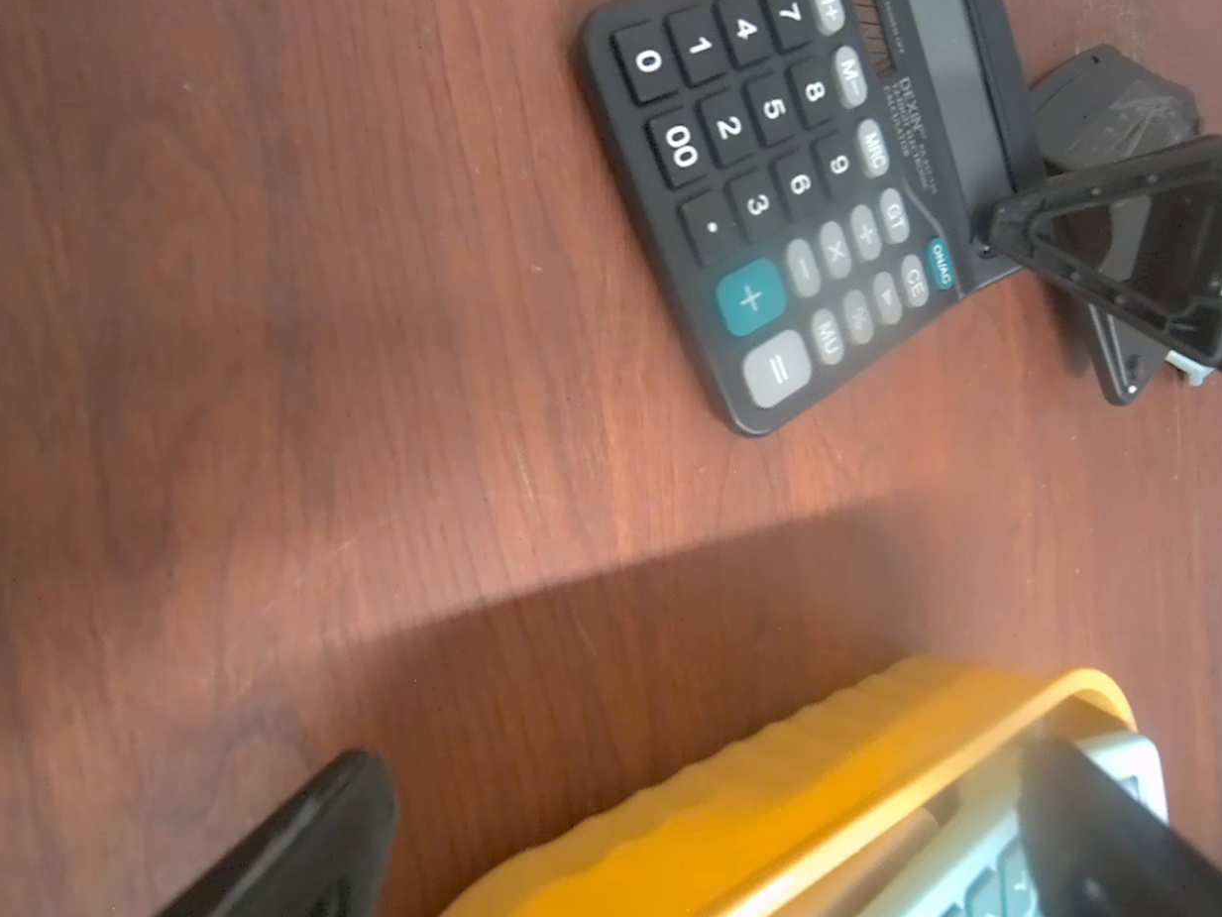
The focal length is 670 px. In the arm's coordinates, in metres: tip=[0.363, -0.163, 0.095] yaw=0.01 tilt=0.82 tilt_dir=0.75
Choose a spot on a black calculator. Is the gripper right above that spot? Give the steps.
Black calculator: at (808, 94)
Spot straight below the gripper: (495, 625)
Gap right in the picture ≈ 0.085 m
Gap up in the picture ≈ 0.138 m
Picture right, in the arm's axes = (cos(yaw), sin(yaw)) = (cos(0.01), sin(0.01)) = (1.000, 0.010)
Picture up, in the arm's axes = (-sin(yaw), cos(yaw)) = (-0.010, 1.000)
Move = gap right × picture right + gap up × picture up = 0.085 × (1.000, 0.010) + 0.138 × (-0.010, 1.000) = (0.084, 0.139) m
Target = tip + move = (0.363, -0.163) + (0.084, 0.139) = (0.447, -0.024) m
Distance to move = √(0.084² + 0.139²) = 0.162 m
Lined up (within 0.02 m)? 0.162 ≥ 0.02, so no
